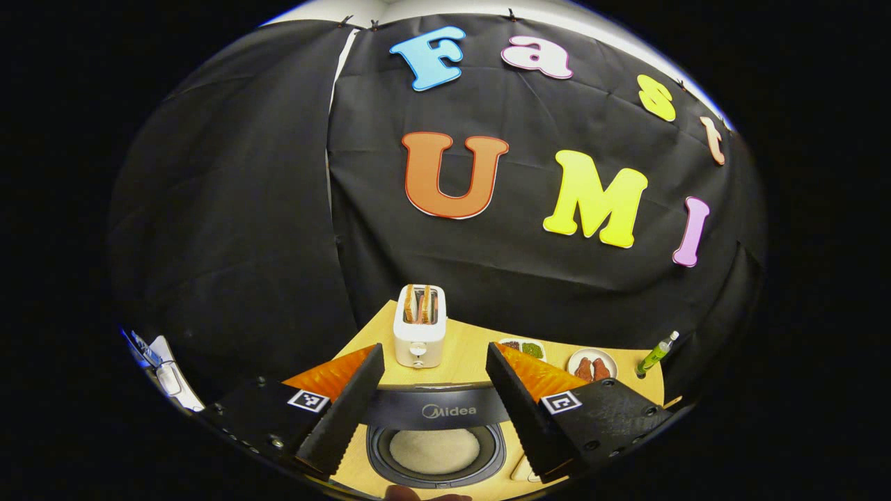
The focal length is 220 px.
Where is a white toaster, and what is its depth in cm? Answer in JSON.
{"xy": [420, 327], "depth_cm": 44.1}
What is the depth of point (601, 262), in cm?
58.7
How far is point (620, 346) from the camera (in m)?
0.649
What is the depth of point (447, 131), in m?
0.585
